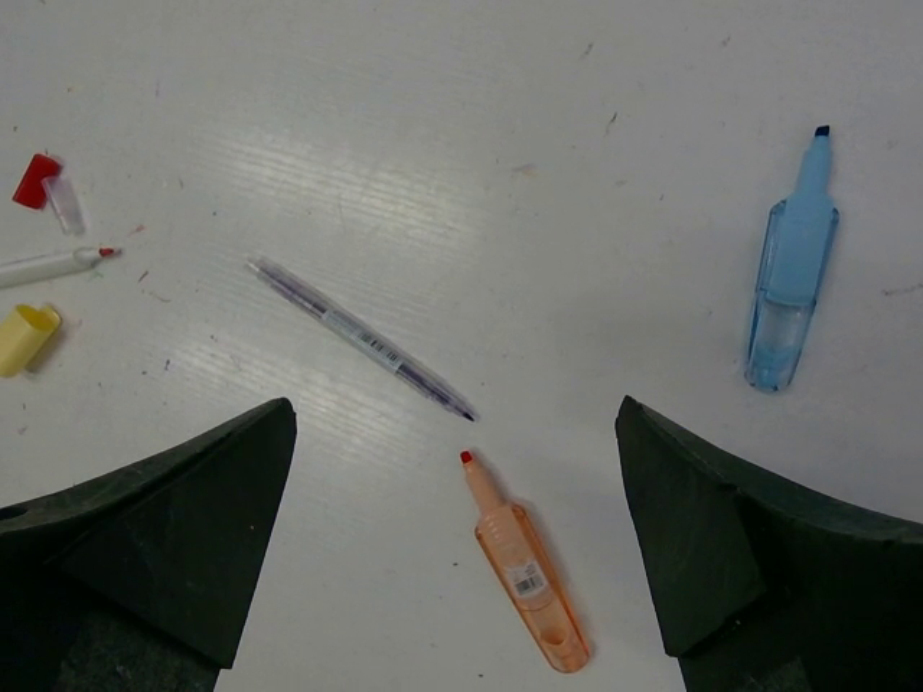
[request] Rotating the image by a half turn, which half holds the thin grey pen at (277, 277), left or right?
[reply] Right
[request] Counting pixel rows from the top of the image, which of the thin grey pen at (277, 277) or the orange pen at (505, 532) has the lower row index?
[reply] The thin grey pen
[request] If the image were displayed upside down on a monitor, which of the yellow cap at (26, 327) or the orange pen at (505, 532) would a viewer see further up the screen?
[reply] The orange pen
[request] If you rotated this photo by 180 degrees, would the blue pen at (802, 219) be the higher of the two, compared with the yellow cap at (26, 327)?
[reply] No
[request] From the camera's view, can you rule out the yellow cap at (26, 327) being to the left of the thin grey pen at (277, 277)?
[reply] No
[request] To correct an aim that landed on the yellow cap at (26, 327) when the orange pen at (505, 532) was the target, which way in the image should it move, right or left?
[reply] Right
